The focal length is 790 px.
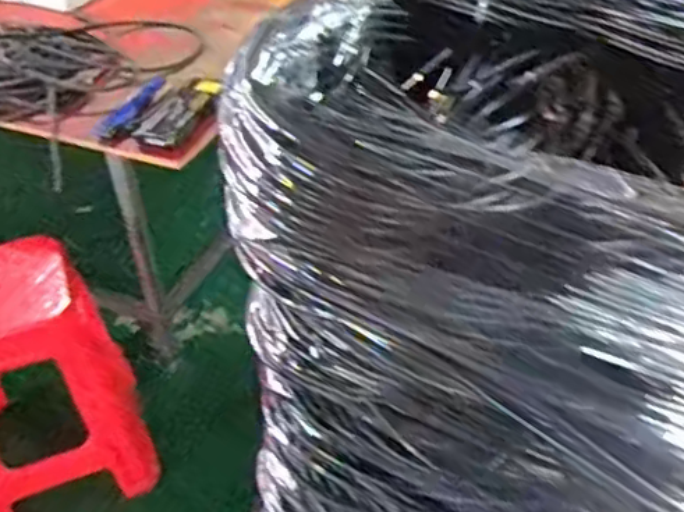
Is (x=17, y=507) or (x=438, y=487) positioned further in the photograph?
(x=17, y=507)

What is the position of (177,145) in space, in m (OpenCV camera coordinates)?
(-0.326, -0.220, 1.568)

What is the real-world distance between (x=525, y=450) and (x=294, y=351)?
0.859 ft

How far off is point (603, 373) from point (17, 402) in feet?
4.452

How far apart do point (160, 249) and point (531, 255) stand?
1.568m

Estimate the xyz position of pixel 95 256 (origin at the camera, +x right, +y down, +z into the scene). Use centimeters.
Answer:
(-61.7, 0.1, 199.5)

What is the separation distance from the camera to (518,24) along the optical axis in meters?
0.787

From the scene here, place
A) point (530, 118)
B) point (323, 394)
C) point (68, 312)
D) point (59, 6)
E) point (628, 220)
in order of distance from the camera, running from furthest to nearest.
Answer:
point (59, 6) > point (68, 312) > point (323, 394) > point (530, 118) > point (628, 220)

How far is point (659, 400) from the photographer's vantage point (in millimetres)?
708

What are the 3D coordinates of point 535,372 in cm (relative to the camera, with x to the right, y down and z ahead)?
(18.6, 11.2, 76.5)

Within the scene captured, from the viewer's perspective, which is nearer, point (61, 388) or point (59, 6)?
point (61, 388)

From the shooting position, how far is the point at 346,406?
0.848m

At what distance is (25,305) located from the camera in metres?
1.561

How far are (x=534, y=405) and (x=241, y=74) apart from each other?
1.395 feet

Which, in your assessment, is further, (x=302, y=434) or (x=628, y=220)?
(x=302, y=434)

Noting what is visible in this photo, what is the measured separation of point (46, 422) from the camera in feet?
5.628

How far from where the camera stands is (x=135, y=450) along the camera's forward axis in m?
1.817

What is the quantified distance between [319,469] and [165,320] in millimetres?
1231

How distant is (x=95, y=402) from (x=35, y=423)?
12.6 cm

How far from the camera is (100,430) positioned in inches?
69.22

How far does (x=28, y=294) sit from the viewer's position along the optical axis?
156.5 cm

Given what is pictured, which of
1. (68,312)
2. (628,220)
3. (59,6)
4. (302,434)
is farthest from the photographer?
(59,6)

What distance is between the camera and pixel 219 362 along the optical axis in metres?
2.276
